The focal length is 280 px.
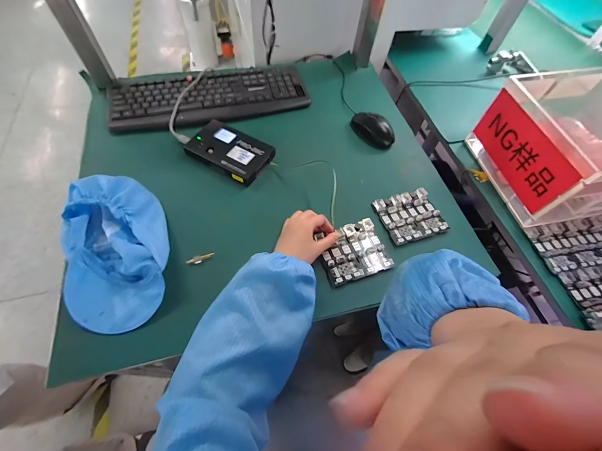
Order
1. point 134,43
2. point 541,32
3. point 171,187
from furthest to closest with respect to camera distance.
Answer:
point 134,43 → point 541,32 → point 171,187

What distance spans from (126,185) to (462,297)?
20.52 inches

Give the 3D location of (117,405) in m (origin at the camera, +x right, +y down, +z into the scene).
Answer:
(-0.646, 0.632, 0.980)

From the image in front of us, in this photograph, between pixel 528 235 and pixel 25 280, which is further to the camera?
pixel 25 280

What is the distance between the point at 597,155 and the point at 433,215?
0.334m

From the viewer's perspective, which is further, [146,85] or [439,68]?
[439,68]

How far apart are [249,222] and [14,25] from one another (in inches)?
98.11

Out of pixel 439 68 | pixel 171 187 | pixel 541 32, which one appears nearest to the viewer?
pixel 171 187

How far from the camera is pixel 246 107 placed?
2.051ft

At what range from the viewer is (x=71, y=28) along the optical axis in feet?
1.726

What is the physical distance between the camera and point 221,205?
20.45 inches

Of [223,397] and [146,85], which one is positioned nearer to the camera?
[223,397]

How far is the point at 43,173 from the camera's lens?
1.456m

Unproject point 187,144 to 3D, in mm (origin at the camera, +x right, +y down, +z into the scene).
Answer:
(-228, -163, 557)

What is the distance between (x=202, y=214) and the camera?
0.504 meters

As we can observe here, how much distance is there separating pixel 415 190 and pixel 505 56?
59.4cm

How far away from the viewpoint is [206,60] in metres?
1.772

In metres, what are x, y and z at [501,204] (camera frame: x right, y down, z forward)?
(0.424, -0.044, 0.587)

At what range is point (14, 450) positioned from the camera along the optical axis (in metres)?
0.799

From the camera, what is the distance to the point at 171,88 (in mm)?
629

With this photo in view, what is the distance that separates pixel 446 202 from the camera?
54.3 centimetres

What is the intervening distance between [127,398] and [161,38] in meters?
2.315

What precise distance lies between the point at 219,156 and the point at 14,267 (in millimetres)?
1221
